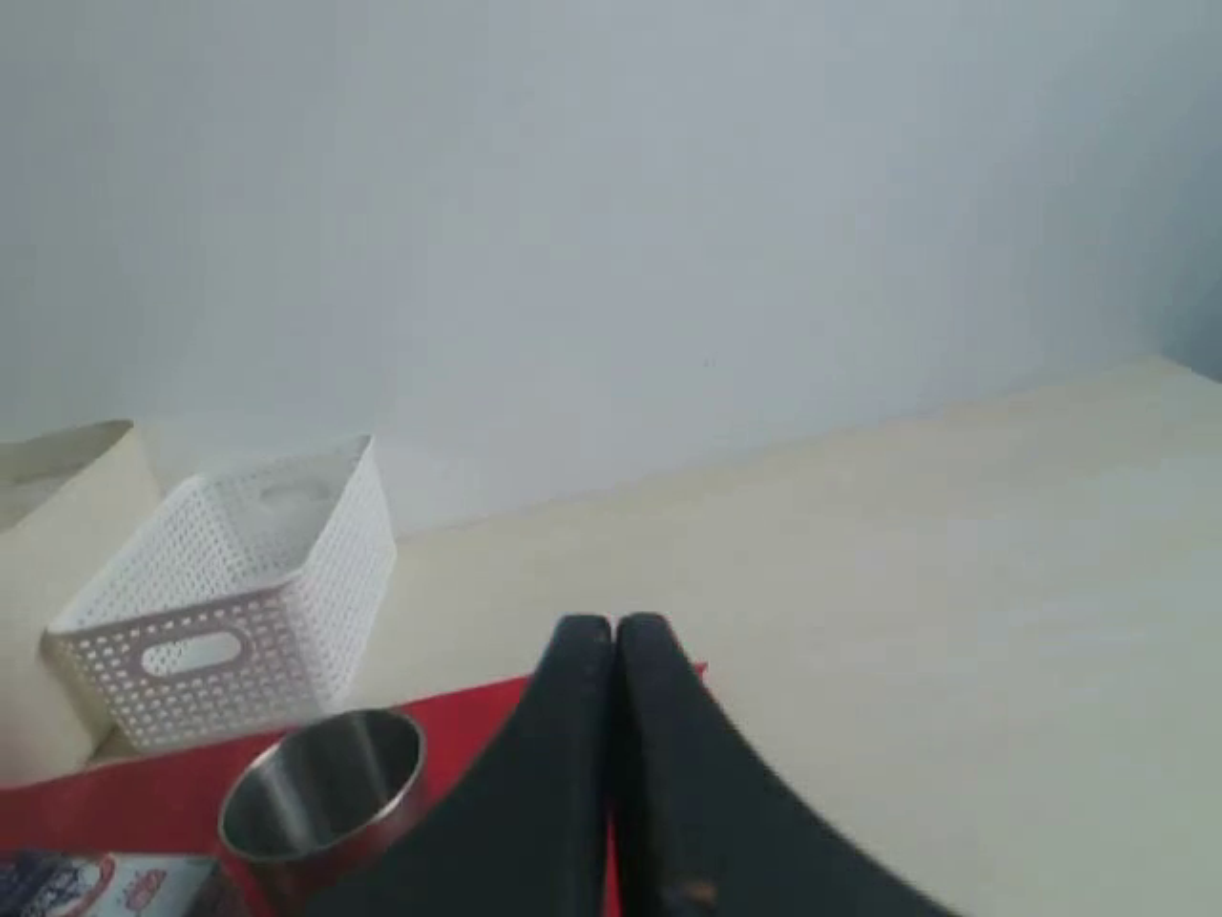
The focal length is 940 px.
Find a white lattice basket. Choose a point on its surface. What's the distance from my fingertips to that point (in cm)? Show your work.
Where the fingertips would meet: pixel (602, 670), depth ~ 12.0 cm
White lattice basket: pixel (226, 621), depth ~ 50.7 cm
Forward = object depth - fingertip depth = 50.7 - 12.0 = 38.7 cm
Right of the fingertips ~ -20.3 cm
Down from the fingertips ~ 7.6 cm
Total distance = sqrt(forward**2 + right**2 + down**2) = sqrt(38.7**2 + (-20.3)**2 + 7.6**2) = 44.4 cm
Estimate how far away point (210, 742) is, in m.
0.532
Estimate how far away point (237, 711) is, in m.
0.532
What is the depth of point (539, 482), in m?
0.714
